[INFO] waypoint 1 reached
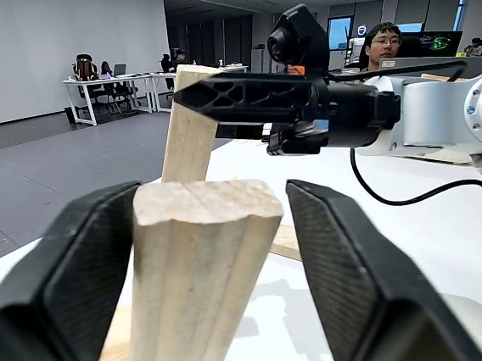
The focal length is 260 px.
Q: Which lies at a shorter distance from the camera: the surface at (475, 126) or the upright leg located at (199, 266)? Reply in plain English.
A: The closer one is the upright leg located at (199, 266).
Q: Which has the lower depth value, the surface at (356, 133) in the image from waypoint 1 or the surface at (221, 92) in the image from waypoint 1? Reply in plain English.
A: The surface at (221, 92) in the image from waypoint 1, it seems.
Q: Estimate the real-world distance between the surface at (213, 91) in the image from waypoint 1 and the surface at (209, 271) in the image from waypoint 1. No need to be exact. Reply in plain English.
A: I'd say 11 cm.
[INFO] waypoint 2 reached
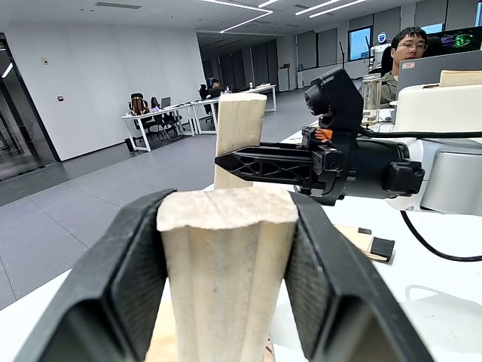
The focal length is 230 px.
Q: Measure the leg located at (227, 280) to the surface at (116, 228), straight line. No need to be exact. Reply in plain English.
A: It's about 4 cm.
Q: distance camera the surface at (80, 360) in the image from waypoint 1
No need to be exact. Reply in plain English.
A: The camera is 6 cm from the surface at (80, 360) in the image from waypoint 1.
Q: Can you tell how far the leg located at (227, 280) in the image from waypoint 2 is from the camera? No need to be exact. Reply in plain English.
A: The leg located at (227, 280) in the image from waypoint 2 sits about 7 cm away.
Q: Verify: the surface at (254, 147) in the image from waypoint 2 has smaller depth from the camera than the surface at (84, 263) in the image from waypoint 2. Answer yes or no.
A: no
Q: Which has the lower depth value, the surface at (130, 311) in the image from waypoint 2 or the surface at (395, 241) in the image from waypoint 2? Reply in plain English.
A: It looks like the surface at (130, 311) in the image from waypoint 2 is nearer.
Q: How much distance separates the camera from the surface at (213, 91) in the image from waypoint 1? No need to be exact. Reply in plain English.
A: Roughly 16 cm from the viewpoint.
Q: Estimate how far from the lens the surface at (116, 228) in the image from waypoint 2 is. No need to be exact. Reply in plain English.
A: Roughly 6 cm from the viewpoint.
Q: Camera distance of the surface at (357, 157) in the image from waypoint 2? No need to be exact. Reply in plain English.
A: Looks like 19 cm.
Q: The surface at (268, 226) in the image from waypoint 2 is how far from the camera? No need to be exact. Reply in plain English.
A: The depth is 6 cm.
